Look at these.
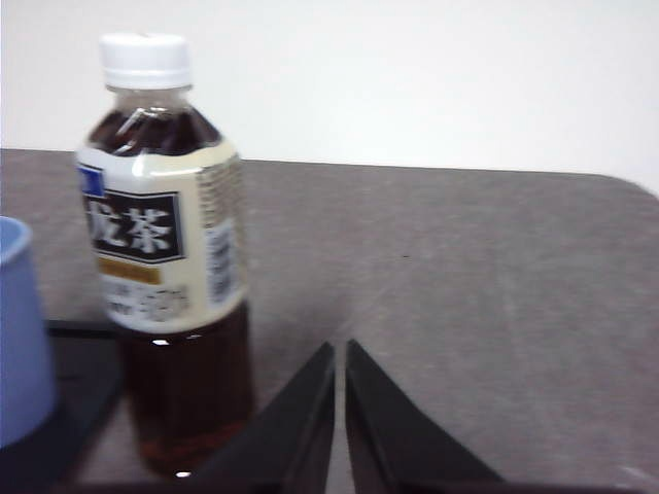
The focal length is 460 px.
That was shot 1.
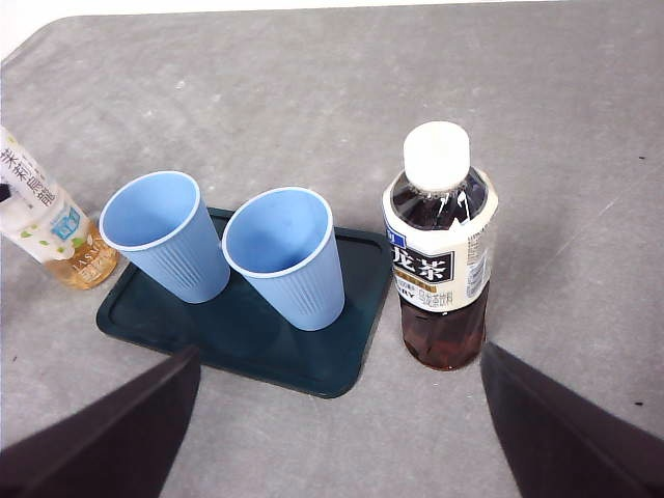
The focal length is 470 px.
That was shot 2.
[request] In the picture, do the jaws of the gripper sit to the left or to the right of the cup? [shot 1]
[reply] Right
